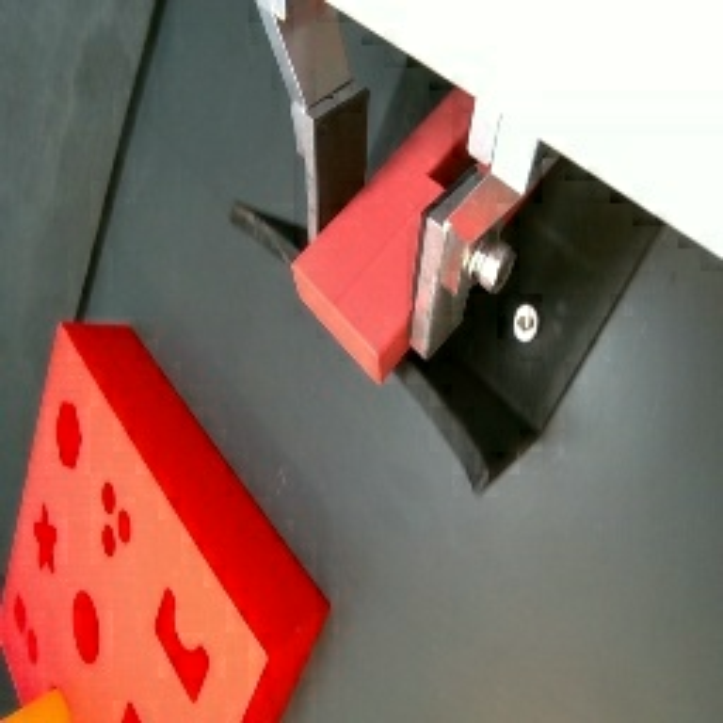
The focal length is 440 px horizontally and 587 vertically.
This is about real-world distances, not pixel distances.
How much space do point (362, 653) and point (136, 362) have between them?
0.697 ft

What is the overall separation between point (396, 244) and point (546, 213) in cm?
6.6

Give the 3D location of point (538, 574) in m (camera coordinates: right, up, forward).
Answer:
(0.077, -0.066, 0.182)

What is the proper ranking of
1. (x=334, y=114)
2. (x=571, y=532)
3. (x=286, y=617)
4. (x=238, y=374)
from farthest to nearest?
(x=238, y=374) → (x=286, y=617) → (x=571, y=532) → (x=334, y=114)

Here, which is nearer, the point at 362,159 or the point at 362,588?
the point at 362,159

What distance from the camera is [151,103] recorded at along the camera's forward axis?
0.324 m

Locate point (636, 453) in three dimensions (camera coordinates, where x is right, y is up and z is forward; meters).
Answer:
(0.106, -0.025, 0.163)

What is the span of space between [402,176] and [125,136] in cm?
27.5

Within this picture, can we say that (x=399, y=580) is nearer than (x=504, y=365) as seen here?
No

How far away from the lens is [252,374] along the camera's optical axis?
0.271m

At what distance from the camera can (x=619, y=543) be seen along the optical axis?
6.55 inches

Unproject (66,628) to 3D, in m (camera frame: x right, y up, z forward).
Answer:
(-0.198, -0.137, 0.302)

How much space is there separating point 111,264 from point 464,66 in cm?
35.2

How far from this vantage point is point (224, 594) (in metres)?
0.214

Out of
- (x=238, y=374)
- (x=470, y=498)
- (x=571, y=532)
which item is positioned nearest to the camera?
(x=571, y=532)

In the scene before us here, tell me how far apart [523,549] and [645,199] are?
0.480ft

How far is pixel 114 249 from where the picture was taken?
35.3 cm

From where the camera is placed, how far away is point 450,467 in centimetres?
20.3

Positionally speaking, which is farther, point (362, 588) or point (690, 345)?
point (362, 588)

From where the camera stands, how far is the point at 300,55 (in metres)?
0.127

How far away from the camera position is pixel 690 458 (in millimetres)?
154

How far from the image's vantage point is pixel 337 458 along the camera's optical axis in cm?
23.7

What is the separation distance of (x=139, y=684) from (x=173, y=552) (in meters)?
0.074
